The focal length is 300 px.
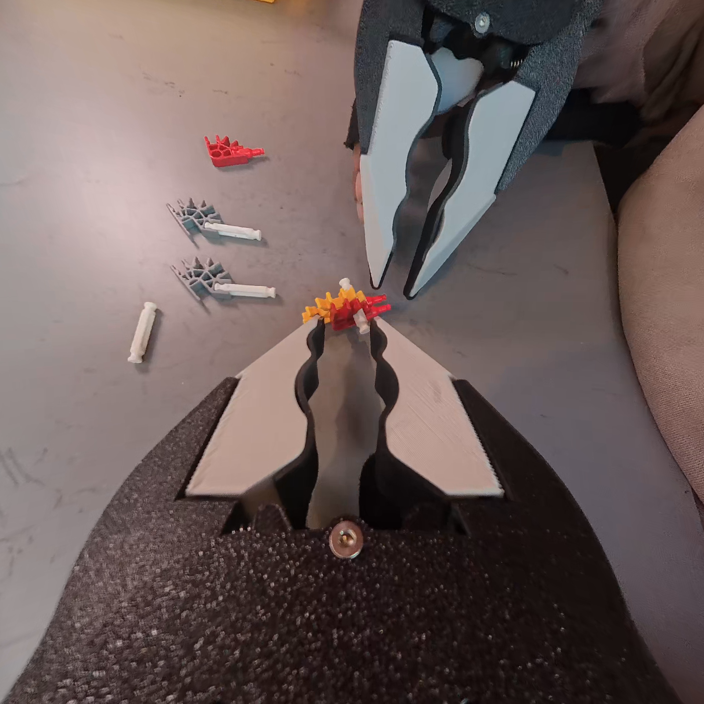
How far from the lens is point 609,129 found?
0.860ft

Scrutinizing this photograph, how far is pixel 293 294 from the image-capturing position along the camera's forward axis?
0.177 metres

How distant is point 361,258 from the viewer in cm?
19.1

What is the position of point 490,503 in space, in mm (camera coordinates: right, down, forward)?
(29, 32, 62)

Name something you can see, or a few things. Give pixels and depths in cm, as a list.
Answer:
- grey table (114, 95): 21.9 cm
- loose white rod (142, 332): 15.3 cm
- red connector (228, 151): 20.5 cm

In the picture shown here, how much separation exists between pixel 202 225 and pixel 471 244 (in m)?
0.177

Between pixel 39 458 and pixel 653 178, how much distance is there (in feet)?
1.319

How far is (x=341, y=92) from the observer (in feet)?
0.815

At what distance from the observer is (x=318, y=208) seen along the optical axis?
202mm

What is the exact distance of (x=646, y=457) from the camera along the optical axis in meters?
0.162

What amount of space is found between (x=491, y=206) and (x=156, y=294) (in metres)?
0.233

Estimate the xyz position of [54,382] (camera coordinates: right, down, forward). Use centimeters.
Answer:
(-14.7, 1.5, 14.6)

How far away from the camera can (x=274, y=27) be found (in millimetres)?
270

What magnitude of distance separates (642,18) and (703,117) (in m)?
0.085

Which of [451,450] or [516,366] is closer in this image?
[451,450]

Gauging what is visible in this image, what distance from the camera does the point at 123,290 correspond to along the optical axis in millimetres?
166

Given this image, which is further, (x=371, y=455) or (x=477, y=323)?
(x=477, y=323)

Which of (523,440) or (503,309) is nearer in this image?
(523,440)
